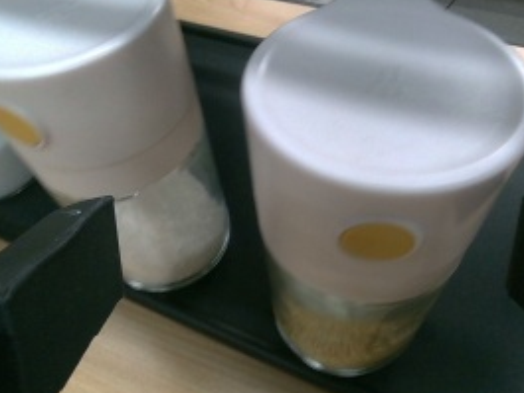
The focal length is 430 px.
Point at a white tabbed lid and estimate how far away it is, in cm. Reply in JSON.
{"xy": [390, 93], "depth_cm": 8.8}
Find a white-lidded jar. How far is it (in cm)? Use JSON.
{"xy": [62, 48], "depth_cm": 10.1}
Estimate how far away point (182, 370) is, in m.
0.189
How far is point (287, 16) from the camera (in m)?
0.362
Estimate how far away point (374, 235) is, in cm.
8.5
